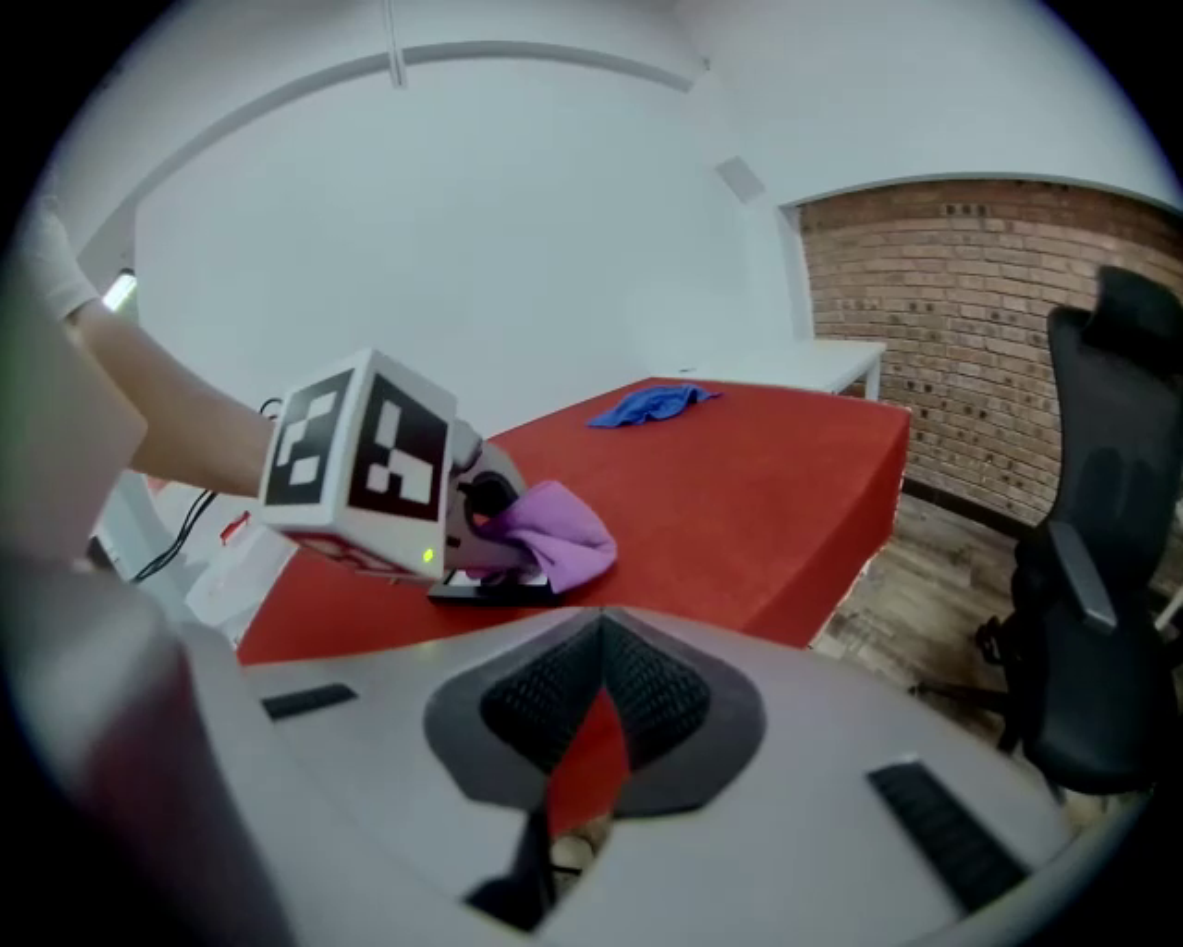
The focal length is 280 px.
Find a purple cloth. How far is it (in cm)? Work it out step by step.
Position in the image: (573, 548)
Edge pixels: (515, 504), (600, 572)
Apparent span = sqrt((600 - 515)^2 + (572 - 504)^2) = 109 px
Physical span: about 8.9 cm
Distance = focal length * physical span / apparent span = 280 * 8.9 / 109 = 22.9 cm
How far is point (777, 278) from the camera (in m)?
1.029
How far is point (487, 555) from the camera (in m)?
0.189
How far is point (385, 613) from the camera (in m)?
0.255
